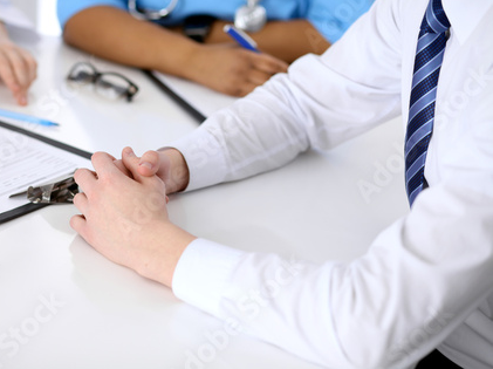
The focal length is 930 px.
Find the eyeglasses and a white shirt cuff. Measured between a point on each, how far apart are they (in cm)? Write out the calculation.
Eyeglasses: at (103, 81), depth ≈ 154.8 cm
White shirt cuff: at (204, 274), depth ≈ 104.5 cm
Difference in the image plane ≈ 31.5 cm
Depth difference = 154.8 - 104.5 = 50.3 cm
Total distance = √(difference in the image plane² + depth difference²) = √(31.5² + 50.3²) = 59.3 cm
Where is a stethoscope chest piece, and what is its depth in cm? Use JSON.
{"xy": [251, 14], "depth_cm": 172.7}
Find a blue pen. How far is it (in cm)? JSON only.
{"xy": [1, 113], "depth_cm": 140.7}
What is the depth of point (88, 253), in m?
1.106
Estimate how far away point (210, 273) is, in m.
1.046
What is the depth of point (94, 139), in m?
1.361
